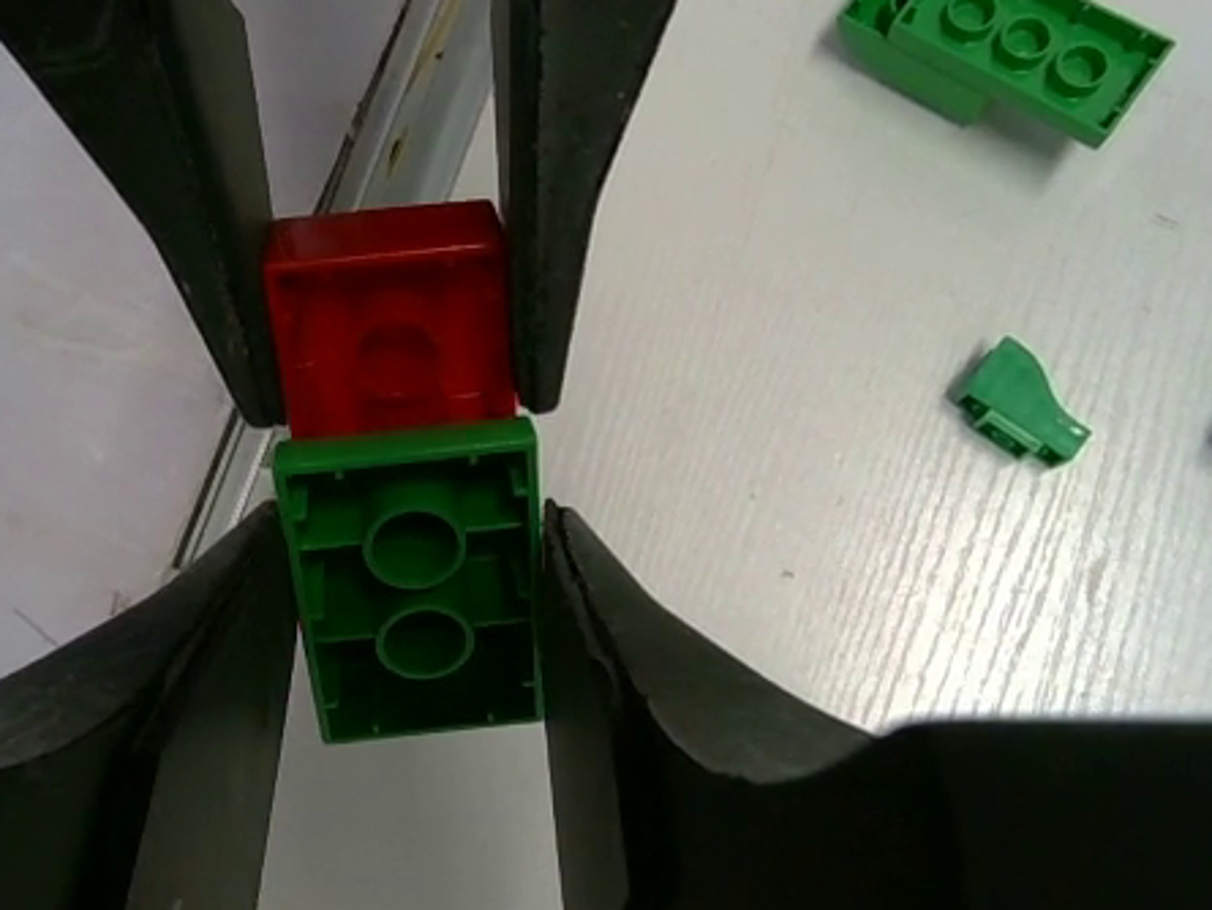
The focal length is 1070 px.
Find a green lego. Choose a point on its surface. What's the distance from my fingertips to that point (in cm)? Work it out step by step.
Where the fingertips would meet: at (421, 532), depth ≈ 14.9 cm
Green lego: at (1006, 399), depth ≈ 28.2 cm
Ahead = object depth − fingertip depth = 28.2 − 14.9 = 13.3 cm
Right of the fingertips ≈ 15.0 cm
Down from the fingertips ≈ -2.0 cm
Distance = √(ahead² + right² + down²) = √(13.3² + 15.0² + (-2.0)²) = 20.1 cm
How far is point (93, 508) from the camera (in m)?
0.349
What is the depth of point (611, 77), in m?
0.110
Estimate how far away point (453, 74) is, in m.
0.358
